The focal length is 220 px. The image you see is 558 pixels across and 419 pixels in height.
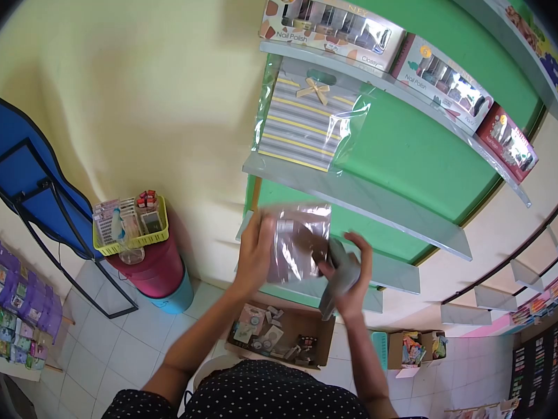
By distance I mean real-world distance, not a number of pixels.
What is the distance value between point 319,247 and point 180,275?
2.720 ft

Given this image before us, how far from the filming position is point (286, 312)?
4.019 feet

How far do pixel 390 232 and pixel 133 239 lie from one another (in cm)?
79.8

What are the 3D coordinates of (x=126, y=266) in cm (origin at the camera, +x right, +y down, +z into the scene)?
(-53.2, 19.6, 59.2)

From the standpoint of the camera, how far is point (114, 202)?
583 millimetres

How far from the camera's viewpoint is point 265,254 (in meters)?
0.27

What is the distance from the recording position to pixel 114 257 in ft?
1.88

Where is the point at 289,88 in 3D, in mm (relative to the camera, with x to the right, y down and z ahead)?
(20, -214, 336)

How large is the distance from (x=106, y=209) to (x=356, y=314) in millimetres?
783

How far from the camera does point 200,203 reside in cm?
70.3

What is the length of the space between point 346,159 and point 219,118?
29.8cm

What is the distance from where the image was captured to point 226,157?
1.711ft

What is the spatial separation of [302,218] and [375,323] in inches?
50.44

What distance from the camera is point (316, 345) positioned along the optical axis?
1.10 m

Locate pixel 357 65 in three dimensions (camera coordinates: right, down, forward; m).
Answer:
(0.122, -0.223, 0.261)

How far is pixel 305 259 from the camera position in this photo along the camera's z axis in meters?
0.30

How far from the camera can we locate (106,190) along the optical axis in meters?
0.75
